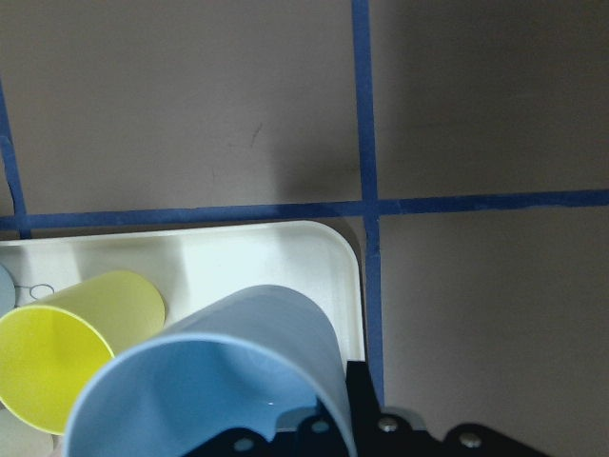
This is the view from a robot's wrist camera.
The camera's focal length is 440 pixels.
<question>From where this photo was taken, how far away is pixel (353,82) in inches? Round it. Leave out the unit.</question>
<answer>10</answer>
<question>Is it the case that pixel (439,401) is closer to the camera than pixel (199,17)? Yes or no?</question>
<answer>no</answer>
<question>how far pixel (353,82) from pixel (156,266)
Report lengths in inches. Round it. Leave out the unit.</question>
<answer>7</answer>
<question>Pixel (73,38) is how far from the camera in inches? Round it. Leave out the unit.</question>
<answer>11</answer>
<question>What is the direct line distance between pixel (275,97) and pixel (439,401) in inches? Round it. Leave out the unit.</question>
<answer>9</answer>
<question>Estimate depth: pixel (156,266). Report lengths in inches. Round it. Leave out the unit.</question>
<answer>12</answer>
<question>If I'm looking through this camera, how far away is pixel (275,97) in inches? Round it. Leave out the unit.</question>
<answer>11</answer>
